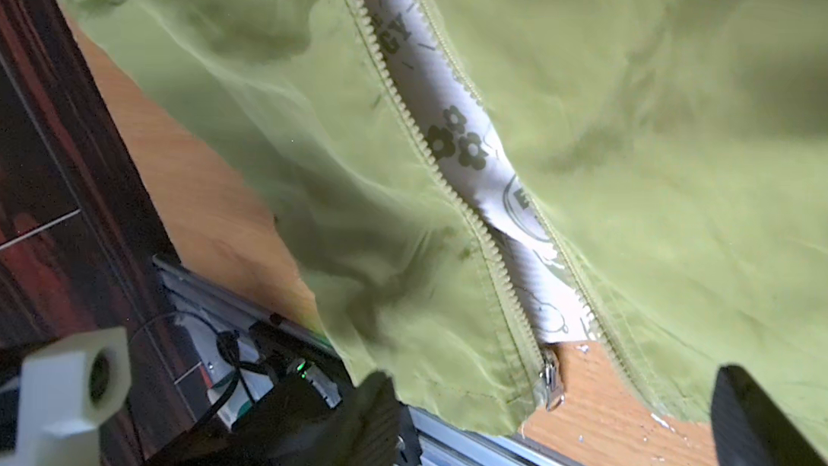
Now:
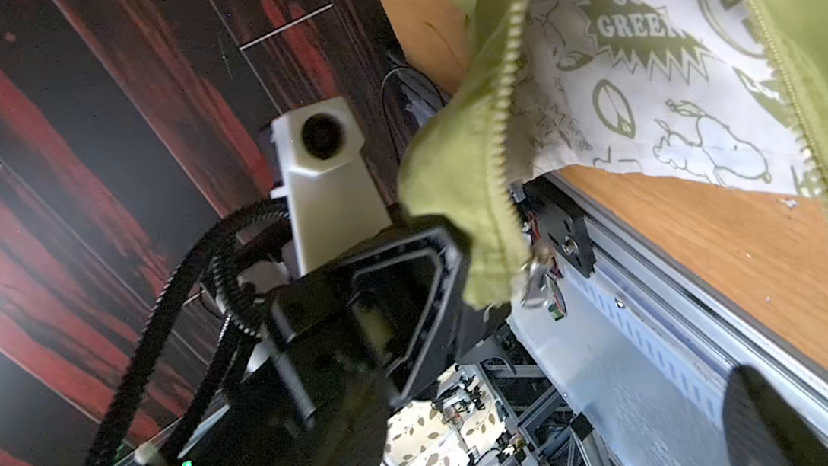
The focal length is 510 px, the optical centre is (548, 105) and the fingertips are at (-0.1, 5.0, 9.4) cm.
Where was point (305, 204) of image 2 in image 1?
out of view
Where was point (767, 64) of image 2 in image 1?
[553, 247]
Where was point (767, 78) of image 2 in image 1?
[554, 256]
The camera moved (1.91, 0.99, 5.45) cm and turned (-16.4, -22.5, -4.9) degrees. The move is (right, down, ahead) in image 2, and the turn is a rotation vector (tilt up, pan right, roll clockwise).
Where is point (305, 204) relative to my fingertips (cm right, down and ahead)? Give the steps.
In image 1: out of view, so can't triangulate
Estimated depth ≈ 24.1 cm
Right of the camera ≈ -11.6 cm
Down from the camera ≈ 4.4 cm
From the fingertips = (right, down, depth) − fingertips = (-11.6, 4.4, 24.1) − (-0.1, 5.0, 9.4) = (-11.5, -0.6, 14.7) cm
Is that point where the fingertips would close? no
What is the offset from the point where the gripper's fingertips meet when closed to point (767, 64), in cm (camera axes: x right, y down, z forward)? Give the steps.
In image 1: (553, 247)
Lens distortion: small, but non-square pixels can throw off triangulation
Estimated depth ≈ 15.3 cm
Right of the camera = (x − centre x) × depth ÷ focal length = (767 − 548) × 15.3 ÷ 510 = 6.6 cm
Down from the camera = (y − centre y) × depth ÷ focal length = (64 − 105) × 15.3 ÷ 510 = -1.2 cm
From the fingertips = (right, down, depth) − fingertips = (6.6, -1.2, 15.3) − (-0.1, 5.0, 9.4) = (6.7, -6.2, 5.9) cm
Is that point where the fingertips would close? no
